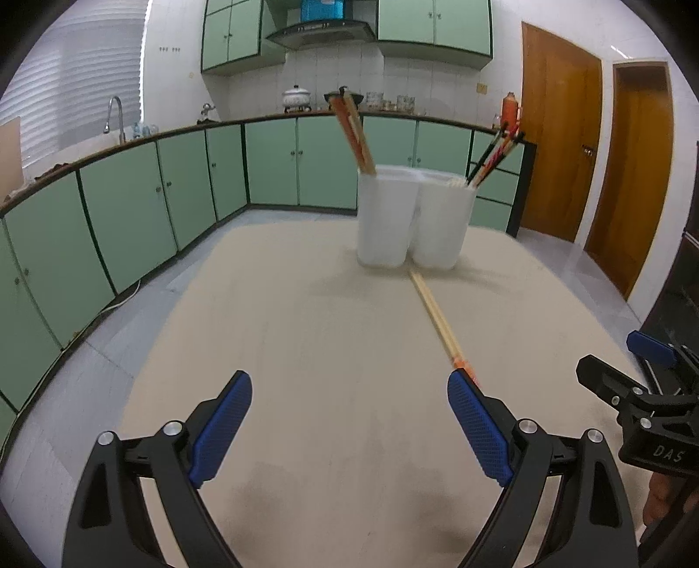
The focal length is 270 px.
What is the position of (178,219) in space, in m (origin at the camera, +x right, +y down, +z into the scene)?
(-1.007, -0.455, 1.300)

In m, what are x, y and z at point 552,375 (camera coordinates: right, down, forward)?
(0.203, 0.079, 0.202)

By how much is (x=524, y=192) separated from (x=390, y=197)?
1.732 meters

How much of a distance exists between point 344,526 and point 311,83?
261.2cm

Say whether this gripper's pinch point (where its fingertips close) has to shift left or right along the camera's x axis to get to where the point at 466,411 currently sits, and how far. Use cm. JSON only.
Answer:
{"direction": "right", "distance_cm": 4.6}

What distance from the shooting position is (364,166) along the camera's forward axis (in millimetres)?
266

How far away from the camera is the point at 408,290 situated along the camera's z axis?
30.8cm

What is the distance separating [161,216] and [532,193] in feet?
9.158

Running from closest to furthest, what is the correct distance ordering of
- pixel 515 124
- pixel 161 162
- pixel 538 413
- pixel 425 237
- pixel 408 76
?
pixel 538 413 < pixel 425 237 < pixel 161 162 < pixel 515 124 < pixel 408 76

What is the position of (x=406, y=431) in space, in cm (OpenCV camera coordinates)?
(4.1, 9.6, 17.0)

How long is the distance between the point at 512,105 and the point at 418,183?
186.5 centimetres

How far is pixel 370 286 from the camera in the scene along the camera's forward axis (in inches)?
12.26

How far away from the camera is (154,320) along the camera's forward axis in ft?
3.130

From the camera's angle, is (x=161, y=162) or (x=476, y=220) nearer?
(x=161, y=162)

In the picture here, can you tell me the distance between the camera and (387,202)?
291 mm

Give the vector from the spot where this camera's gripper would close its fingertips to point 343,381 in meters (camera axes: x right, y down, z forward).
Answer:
(-0.004, 0.033, 0.076)

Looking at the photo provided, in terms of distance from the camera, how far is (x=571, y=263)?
5.105 feet

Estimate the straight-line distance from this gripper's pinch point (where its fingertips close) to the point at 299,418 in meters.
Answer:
0.079

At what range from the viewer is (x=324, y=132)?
158.4cm

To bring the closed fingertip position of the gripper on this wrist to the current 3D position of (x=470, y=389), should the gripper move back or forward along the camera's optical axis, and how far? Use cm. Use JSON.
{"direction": "back", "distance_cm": 3.9}

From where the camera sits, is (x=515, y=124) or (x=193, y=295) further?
(x=515, y=124)

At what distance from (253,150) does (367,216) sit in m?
1.938

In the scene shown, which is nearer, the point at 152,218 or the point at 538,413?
the point at 538,413

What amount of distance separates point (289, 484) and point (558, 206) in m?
2.762

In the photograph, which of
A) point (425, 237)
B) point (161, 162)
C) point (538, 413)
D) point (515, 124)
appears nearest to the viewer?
point (538, 413)

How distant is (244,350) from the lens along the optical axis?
0.227 m

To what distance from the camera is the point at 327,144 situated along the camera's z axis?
64.24 inches
